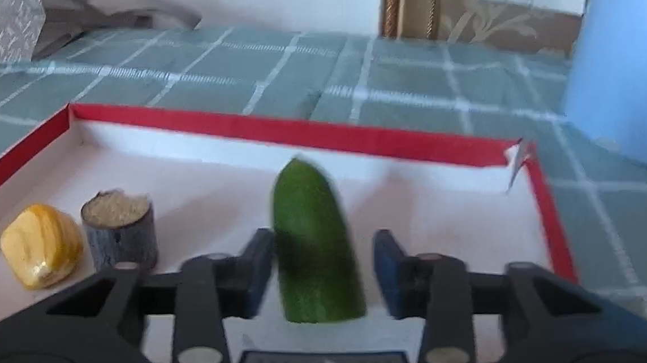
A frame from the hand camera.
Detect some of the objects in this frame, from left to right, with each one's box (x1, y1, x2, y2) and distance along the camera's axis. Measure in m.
1. yellow fruit: [0, 204, 83, 289]; 0.167 m
2. dark cylindrical piece: [81, 190, 158, 271]; 0.169 m
3. green cucumber piece: [272, 159, 366, 323]; 0.133 m

